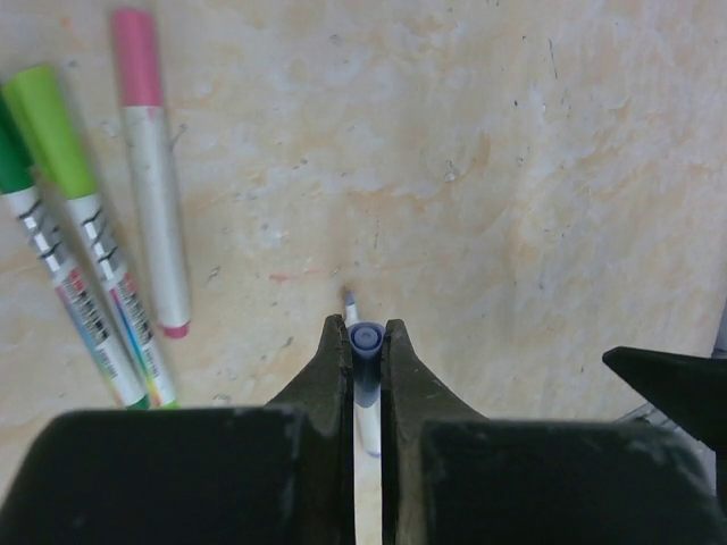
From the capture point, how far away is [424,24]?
21.6 centimetres

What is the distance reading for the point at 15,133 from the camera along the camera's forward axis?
0.471 feet

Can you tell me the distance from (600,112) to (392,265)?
7.56 inches

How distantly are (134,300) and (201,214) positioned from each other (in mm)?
44

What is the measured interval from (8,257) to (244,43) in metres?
0.12

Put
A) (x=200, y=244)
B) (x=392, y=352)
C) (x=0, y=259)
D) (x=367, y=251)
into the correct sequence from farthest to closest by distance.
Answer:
(x=367, y=251)
(x=200, y=244)
(x=0, y=259)
(x=392, y=352)

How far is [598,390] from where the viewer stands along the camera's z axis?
419 millimetres

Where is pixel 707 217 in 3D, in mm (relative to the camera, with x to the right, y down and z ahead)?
(339, -56, 441)

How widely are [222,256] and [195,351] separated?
0.150 ft

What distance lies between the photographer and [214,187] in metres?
0.19

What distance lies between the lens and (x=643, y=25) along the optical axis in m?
0.30

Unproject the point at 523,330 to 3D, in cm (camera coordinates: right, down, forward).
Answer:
(11.4, 4.3, 32.9)

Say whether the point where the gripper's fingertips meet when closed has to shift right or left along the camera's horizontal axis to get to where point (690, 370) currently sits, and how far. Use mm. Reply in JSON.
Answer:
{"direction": "right", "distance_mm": 151}

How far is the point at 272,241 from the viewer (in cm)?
20.6

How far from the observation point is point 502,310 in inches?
12.22

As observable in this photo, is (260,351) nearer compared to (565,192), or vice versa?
(260,351)

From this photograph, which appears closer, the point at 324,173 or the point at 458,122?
the point at 324,173

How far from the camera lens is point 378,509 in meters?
0.30

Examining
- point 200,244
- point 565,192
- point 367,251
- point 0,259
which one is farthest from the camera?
point 565,192

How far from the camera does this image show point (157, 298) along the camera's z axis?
179mm

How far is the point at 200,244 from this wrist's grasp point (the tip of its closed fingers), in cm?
8.9

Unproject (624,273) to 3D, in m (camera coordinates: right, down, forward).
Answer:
(0.222, 0.000, 0.384)

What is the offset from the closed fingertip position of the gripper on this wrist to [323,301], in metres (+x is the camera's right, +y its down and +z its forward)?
(-0.025, -0.004, 0.081)

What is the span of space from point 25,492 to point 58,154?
15.1 centimetres

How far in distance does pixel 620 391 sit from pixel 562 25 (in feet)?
1.16

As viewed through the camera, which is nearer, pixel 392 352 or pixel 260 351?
pixel 392 352

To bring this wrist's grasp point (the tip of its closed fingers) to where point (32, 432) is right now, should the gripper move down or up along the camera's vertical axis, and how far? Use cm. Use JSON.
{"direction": "down", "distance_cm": 4.4}
